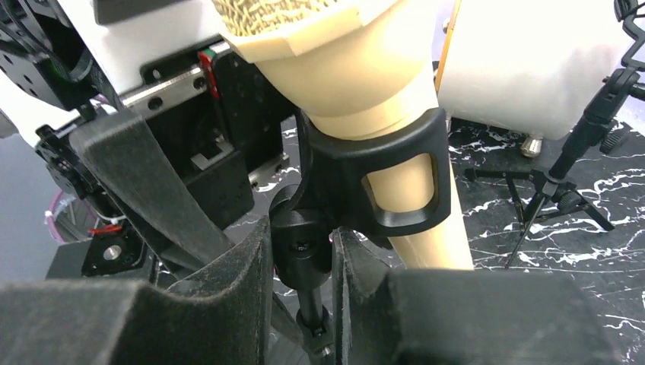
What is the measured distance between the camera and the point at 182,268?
0.15m

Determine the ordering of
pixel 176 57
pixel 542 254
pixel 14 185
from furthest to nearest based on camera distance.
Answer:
pixel 14 185 > pixel 542 254 > pixel 176 57

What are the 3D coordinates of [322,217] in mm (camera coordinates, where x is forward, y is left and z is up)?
(117, 0, -11)

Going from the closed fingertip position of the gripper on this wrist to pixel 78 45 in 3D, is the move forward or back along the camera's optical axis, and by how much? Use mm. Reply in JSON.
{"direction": "forward", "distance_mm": 58}

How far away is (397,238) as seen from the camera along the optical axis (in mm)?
118

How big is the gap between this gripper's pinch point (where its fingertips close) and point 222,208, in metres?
0.05

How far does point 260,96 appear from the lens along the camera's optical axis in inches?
6.13

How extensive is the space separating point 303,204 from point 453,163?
0.41 metres

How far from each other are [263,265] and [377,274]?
46 mm

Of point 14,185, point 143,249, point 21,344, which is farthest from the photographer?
point 14,185

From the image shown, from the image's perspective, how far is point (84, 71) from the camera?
0.698 feet

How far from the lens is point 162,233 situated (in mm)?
134

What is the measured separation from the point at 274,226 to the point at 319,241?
17mm

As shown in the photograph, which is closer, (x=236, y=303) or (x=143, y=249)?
(x=236, y=303)

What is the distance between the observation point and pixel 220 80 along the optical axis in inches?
5.25

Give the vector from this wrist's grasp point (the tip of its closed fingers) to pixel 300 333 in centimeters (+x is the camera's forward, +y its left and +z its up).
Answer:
(1.4, 0.4, -5.6)

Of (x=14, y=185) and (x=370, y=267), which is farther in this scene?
(x=14, y=185)

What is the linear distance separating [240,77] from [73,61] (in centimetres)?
14.7

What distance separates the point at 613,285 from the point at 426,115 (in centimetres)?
39.0

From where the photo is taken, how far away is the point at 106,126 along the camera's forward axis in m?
0.10

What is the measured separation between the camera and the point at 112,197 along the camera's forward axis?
0.11 m

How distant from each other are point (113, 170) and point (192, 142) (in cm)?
4.0

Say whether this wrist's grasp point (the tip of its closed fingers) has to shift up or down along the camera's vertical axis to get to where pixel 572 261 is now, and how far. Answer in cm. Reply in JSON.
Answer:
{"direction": "down", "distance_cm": 6.5}

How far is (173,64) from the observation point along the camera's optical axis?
0.12 meters

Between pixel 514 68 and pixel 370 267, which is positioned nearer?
pixel 370 267

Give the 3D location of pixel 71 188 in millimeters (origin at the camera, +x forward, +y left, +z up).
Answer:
(357, 275, -2)

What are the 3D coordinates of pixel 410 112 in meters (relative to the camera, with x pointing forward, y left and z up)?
(0.085, -0.022, 0.019)
